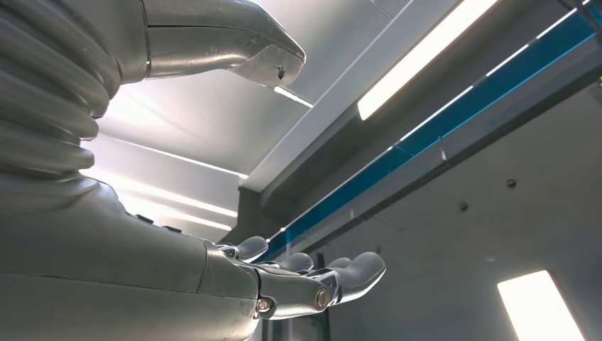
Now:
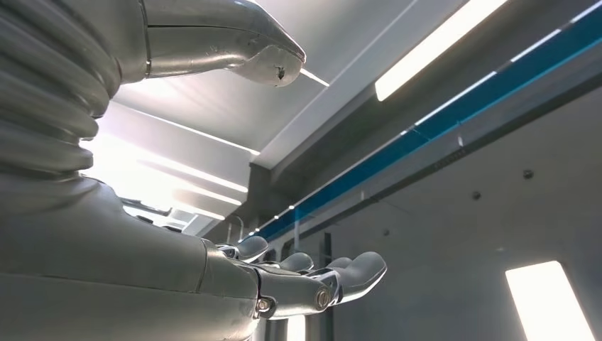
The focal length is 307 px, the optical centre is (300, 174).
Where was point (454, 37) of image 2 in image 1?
[429, 57]
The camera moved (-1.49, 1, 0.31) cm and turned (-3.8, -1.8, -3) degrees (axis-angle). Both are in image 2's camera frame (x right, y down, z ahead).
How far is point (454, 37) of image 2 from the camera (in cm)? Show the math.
In image 1: (429, 57)
Lens distortion: small
Without the rotation = (429, 57) rotated by (3.8, 1.8, 3) degrees = (451, 39)
Parallax in x = 451 - 454 = -3 px, too small to triangulate
Depth by eye: about 156.2 cm
